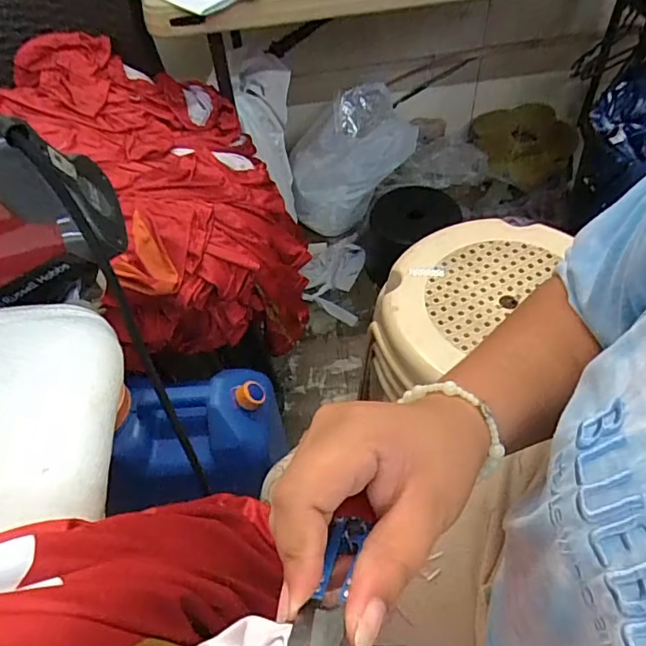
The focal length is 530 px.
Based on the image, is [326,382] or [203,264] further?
[326,382]

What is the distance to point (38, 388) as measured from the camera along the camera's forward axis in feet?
1.178

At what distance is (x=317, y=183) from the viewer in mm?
1427

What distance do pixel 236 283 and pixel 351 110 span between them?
809mm

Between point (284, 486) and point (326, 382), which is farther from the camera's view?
point (326, 382)

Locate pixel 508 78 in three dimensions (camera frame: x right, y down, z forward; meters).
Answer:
(0.546, -0.720, 1.547)

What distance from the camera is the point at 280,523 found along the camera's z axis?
19.5cm

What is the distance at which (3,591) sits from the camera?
8.88 inches

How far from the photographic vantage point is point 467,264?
2.367 ft

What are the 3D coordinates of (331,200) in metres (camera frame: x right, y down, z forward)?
(0.022, -0.335, 1.433)

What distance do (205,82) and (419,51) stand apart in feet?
2.316

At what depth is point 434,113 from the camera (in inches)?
63.86

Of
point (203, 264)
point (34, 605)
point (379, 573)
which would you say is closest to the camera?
point (379, 573)

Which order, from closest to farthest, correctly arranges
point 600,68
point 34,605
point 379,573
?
point 379,573, point 34,605, point 600,68

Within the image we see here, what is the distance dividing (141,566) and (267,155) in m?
0.986

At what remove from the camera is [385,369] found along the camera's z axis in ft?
2.382

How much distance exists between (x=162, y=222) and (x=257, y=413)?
0.304 m

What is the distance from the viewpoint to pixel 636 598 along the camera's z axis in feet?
0.614

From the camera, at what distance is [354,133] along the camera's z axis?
4.626ft

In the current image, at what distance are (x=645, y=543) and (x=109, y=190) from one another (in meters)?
0.467

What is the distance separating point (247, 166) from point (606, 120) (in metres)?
0.733

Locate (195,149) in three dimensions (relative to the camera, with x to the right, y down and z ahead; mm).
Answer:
(-213, -288, 876)

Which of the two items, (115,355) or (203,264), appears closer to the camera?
(115,355)
